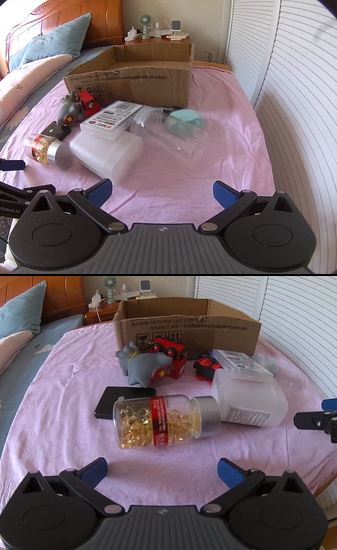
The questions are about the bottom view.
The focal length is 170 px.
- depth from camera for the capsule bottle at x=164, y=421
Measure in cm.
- About 14 centimetres
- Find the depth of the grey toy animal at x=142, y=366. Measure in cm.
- About 20 centimetres
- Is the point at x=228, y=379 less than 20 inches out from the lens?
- Yes
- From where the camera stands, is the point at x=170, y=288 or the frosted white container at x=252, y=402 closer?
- The frosted white container at x=252, y=402
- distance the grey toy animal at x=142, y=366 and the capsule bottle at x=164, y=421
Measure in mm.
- About 92 millimetres
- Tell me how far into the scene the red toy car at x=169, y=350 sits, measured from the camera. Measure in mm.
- About 211 millimetres
